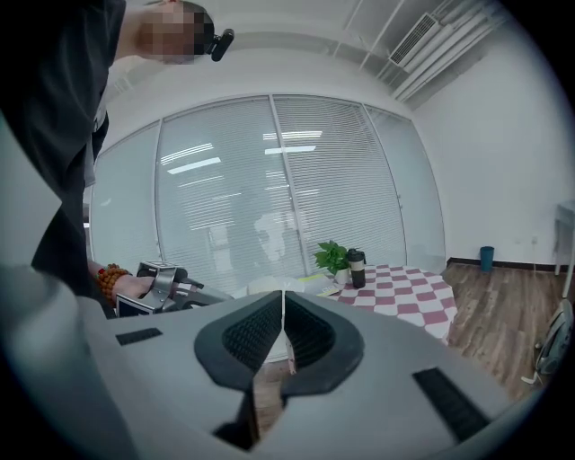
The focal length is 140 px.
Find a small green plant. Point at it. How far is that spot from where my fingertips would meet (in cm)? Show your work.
Where the fingertips would meet: at (277, 291), depth ≈ 10.7 cm
Small green plant: at (332, 259), depth ≈ 73.0 cm
Ahead = object depth − fingertip depth = 73.0 − 10.7 = 62.3 cm
Right of the fingertips ≈ 26.9 cm
Down from the fingertips ≈ 12.7 cm
Total distance = √(ahead² + right² + down²) = √(62.3² + 26.9² + 12.7²) = 69.0 cm
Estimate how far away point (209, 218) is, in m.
0.904
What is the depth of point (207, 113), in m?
0.923
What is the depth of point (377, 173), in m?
1.134
